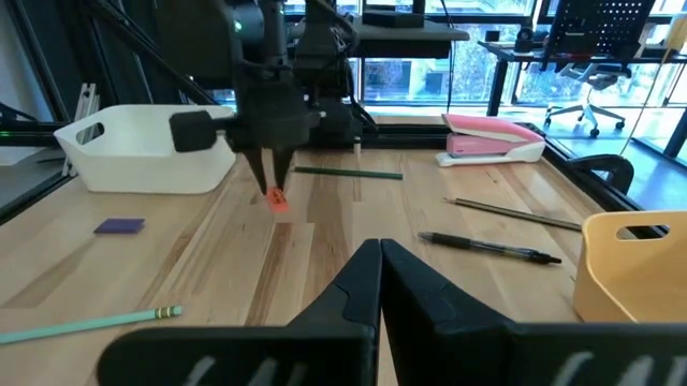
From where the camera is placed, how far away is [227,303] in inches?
11.93

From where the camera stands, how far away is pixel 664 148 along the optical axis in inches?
105.47

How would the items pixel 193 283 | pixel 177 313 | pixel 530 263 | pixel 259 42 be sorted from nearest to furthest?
pixel 259 42 → pixel 177 313 → pixel 193 283 → pixel 530 263

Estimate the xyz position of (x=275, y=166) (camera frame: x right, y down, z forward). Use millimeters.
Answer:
(-76, -27, 357)

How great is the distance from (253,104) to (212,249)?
0.544 feet

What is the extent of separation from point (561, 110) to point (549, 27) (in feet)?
4.433

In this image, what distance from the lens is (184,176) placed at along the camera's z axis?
446 millimetres

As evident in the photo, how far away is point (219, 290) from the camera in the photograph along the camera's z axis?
0.317m

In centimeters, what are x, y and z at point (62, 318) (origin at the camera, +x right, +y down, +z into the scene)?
(-23.9, 10.5, 28.6)

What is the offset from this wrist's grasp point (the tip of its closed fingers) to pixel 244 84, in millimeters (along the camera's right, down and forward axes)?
(-95, -106, 168)

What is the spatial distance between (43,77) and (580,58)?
3.301 meters

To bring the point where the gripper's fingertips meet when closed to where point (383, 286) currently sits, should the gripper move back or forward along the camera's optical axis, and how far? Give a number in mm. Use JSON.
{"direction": "back", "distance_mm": 25}

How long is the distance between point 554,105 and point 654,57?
1.279m

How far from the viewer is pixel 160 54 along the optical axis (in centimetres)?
53.6

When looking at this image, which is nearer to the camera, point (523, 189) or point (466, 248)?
point (466, 248)

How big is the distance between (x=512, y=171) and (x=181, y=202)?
18.81 inches

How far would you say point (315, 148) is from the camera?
602 mm

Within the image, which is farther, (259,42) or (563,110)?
(563,110)

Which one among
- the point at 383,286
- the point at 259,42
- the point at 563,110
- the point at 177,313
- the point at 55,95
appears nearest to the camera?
the point at 383,286

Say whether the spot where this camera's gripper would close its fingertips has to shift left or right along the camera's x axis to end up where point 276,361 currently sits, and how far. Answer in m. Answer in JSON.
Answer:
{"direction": "left", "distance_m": 0.018}

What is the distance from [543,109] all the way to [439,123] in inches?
128.25

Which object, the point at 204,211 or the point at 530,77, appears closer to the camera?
the point at 204,211

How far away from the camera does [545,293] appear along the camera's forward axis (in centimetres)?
31.7

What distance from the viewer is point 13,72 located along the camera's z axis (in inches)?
87.01

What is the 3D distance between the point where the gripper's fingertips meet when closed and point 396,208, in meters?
0.333

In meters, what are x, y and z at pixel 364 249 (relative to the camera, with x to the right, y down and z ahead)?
(0.004, 0.015, 0.096)

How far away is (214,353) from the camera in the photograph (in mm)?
35
